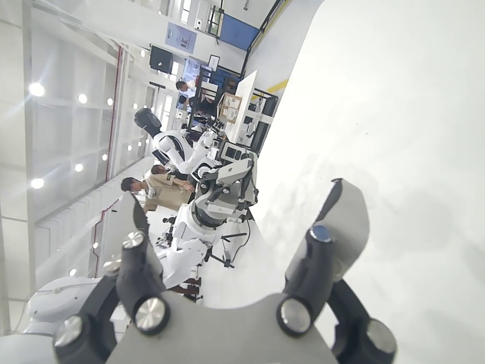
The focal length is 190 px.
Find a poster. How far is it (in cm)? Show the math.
Position in the image: (182, 39)
Edges: (167, 32), (194, 43)
Size in the image = √((194 - 167)² + (43 - 32)²) = 29 px
Actual size ≈ 63.0 cm
Depth = focal length × actual size / size in the image = 190 × 63.0 / 29 = 412.8 cm
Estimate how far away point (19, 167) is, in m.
3.13
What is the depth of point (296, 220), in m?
0.35
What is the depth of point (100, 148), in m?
4.85
